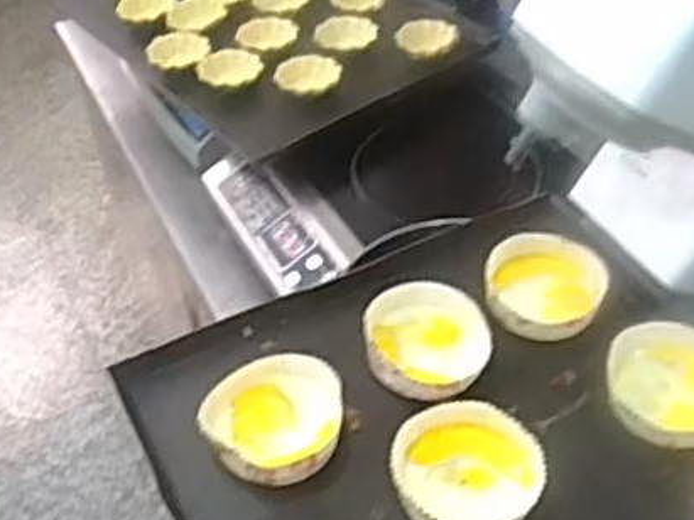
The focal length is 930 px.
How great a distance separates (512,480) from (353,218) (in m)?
0.549

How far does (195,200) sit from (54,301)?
1.111 metres

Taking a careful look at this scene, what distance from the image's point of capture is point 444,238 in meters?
0.785

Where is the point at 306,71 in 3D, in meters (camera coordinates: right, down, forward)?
(-0.052, -0.240, 1.185)

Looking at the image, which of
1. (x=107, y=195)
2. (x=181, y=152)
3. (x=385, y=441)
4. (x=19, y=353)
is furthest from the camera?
(x=107, y=195)

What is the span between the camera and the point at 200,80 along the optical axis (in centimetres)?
118.5

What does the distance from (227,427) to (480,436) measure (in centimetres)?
17.2

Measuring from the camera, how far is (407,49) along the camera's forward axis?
121.6cm

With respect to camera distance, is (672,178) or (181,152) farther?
(181,152)

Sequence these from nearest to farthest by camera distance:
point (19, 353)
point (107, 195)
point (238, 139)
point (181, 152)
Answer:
point (238, 139) → point (181, 152) → point (19, 353) → point (107, 195)

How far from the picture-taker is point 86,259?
233.4 centimetres

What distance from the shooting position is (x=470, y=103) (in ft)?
3.688

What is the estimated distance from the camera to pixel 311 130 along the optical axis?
1.111 meters

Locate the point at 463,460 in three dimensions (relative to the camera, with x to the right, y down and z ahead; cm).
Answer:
(7.8, 13.4, 63.1)

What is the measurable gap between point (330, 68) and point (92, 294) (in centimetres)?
124.2

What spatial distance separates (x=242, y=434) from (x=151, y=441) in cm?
6.6

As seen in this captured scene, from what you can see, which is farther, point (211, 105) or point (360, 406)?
point (211, 105)

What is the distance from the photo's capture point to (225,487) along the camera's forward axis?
0.632 m

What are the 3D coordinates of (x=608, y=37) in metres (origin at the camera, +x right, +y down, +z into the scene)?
(0.169, -0.143, 0.602)

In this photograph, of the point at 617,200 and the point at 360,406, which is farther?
the point at 617,200

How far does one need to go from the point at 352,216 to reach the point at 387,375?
469 mm

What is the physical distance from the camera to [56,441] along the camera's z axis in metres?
1.957

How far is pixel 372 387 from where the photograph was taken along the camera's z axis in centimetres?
69.2
